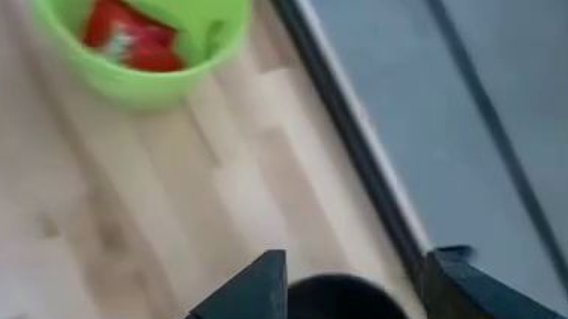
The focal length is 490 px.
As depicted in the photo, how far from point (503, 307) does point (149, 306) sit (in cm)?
37.8

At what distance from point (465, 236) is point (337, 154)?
46.82 inches

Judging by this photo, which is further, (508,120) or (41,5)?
(508,120)

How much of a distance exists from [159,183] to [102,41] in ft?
0.41

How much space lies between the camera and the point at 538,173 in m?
1.72

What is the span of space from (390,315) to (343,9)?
4.545 feet

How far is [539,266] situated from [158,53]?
1.62m

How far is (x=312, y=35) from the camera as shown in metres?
0.52

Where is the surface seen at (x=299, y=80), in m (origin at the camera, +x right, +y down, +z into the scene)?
(0.017, -0.081, 0.516)

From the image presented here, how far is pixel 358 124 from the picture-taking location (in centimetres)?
50.8

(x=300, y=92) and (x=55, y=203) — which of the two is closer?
(x=55, y=203)

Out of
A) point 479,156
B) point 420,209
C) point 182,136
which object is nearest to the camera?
point 182,136

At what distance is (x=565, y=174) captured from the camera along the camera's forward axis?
5.793ft

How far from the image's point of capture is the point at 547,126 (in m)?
1.79

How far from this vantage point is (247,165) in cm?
47.2

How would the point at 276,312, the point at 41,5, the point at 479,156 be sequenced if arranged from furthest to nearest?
the point at 479,156 → the point at 41,5 → the point at 276,312

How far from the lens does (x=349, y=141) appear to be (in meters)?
0.51

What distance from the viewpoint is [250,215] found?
459 millimetres

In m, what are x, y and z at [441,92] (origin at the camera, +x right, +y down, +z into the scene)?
(0.539, -0.227, 1.661)

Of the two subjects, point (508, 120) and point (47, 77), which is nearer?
point (47, 77)

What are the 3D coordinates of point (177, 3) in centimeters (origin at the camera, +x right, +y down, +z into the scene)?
(-9.6, -14.2, 46.8)

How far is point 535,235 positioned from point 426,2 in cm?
90.8

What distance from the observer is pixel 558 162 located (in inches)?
69.52
